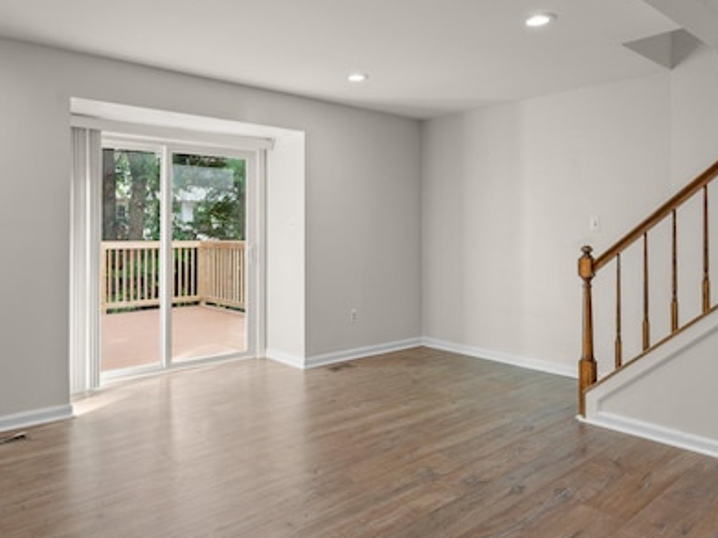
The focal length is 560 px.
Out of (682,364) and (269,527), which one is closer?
(269,527)

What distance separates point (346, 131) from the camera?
201 inches

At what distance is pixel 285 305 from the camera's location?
16.6 feet

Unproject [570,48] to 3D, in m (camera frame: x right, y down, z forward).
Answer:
(1.31, -1.39, 3.60)

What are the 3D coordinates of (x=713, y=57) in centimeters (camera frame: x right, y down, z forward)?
(232, -141, 391)

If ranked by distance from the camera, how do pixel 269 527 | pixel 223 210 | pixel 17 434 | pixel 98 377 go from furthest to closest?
pixel 223 210 → pixel 98 377 → pixel 17 434 → pixel 269 527

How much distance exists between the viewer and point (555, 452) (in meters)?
3.22

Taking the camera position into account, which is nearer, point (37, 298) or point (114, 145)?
point (37, 298)

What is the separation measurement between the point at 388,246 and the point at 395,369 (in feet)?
4.16

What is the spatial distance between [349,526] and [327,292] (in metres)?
2.86

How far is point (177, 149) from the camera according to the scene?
4581mm

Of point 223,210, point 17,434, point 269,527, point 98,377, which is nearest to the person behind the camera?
point 269,527

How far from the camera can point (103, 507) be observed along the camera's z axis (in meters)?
2.39

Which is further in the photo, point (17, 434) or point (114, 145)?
point (114, 145)

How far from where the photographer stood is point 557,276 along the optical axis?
4.93 meters

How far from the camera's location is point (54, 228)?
3.33 m

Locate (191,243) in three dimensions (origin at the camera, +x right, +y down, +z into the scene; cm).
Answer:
(-149, -23, 481)

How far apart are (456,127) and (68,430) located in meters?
4.22

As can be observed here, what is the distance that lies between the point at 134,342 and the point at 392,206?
273 cm

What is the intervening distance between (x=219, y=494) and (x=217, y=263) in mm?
2843

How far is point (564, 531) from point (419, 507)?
57cm

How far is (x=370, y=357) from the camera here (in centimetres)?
537

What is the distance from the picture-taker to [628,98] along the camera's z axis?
14.4 ft
